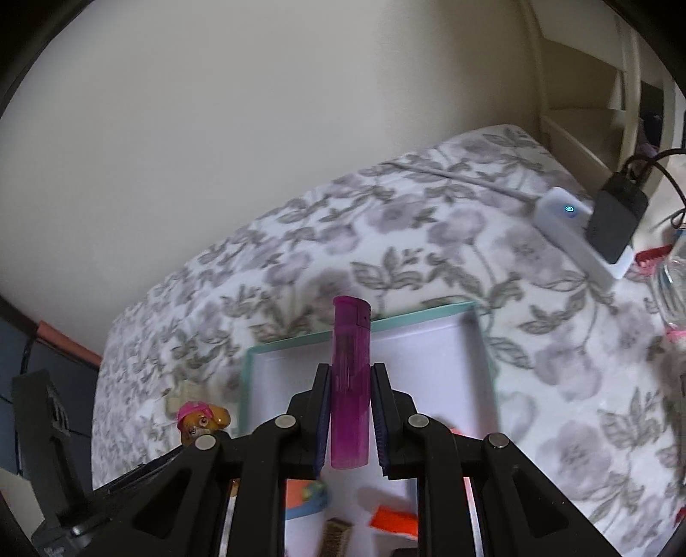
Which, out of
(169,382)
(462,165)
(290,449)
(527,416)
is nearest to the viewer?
(290,449)

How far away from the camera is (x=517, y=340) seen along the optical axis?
0.18 metres

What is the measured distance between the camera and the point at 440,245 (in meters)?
0.26

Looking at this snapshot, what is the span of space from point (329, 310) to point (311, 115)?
28.4 centimetres

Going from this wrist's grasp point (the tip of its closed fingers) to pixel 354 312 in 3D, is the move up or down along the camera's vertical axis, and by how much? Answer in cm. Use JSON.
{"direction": "up", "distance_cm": 3.1}

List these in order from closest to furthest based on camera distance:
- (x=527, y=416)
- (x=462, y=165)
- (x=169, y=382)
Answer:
1. (x=527, y=416)
2. (x=462, y=165)
3. (x=169, y=382)

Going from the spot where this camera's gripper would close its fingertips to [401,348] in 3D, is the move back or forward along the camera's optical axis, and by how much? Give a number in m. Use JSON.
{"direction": "forward", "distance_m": 0.095}

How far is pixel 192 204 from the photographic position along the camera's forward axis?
40.6 centimetres

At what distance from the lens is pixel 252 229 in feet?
1.41

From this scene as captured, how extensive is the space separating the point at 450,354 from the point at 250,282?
28.1 centimetres

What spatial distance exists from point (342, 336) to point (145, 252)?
612 millimetres

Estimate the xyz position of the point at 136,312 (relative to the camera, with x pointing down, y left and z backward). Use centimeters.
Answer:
(2.8, 59.2, -56.5)

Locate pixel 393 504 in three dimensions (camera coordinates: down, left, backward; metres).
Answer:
(0.161, -0.036, -0.162)

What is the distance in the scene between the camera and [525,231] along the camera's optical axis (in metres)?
0.22

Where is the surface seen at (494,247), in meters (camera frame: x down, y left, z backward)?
(-0.054, -0.145, -0.229)

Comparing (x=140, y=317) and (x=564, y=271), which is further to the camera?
(x=140, y=317)

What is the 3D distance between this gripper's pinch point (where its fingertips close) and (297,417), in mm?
50

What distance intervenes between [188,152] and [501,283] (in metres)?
0.48

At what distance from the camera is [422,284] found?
9.70 inches

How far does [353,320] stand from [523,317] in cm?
16.1

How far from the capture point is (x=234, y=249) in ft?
1.40

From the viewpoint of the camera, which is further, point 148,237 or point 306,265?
point 148,237

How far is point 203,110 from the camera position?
0.899 feet

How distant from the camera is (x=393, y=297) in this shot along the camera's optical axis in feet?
0.83

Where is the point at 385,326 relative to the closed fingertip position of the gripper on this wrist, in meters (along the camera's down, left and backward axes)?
(-0.016, -0.031, -0.092)

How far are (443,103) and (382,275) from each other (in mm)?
294

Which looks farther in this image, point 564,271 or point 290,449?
point 564,271
